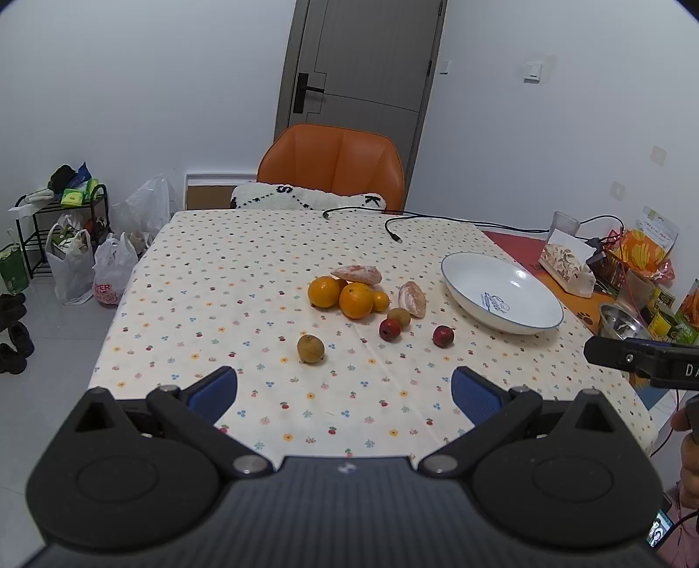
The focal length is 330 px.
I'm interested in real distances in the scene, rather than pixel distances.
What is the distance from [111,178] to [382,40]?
5.706ft

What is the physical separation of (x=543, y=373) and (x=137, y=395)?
0.447 metres

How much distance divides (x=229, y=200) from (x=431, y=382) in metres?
1.624

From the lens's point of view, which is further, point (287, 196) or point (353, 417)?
point (287, 196)

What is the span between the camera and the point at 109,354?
259 millimetres

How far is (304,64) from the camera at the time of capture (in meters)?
1.423

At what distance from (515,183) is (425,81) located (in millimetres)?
974

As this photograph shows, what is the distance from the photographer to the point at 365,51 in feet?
4.781

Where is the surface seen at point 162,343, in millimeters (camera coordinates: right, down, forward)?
(-188, 53, 291)

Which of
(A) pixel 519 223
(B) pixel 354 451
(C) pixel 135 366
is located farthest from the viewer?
(A) pixel 519 223

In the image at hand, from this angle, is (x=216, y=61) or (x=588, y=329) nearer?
(x=588, y=329)

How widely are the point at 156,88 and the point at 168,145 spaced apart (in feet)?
1.136

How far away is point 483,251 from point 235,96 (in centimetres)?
151.8

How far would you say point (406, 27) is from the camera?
55.56 inches

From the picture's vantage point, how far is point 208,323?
0.331 meters

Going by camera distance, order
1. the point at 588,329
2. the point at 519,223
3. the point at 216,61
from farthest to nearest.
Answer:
the point at 216,61, the point at 519,223, the point at 588,329

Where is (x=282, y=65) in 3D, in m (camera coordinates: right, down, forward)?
(-0.343, -1.210, 1.409)

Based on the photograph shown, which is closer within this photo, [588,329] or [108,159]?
[588,329]

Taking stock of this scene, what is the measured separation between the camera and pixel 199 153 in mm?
1549

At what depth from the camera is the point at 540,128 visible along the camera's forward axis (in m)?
0.994

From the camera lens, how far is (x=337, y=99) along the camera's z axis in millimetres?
1590

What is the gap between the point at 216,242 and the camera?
1.621ft

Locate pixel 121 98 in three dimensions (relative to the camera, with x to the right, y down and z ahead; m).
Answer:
(-1.214, -1.045, 1.202)
